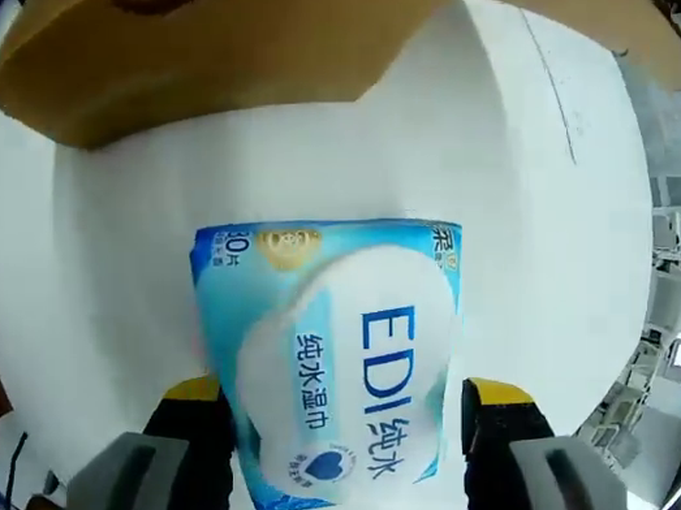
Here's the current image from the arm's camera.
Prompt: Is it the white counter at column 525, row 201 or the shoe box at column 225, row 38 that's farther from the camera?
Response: white counter

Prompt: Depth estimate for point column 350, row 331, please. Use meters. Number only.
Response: 0.078

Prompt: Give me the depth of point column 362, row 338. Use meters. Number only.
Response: 0.079

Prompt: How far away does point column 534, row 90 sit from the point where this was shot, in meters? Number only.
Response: 0.173

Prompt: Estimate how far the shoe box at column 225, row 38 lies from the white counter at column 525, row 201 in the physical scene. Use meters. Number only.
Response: 0.210

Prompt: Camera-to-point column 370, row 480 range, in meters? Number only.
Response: 0.085

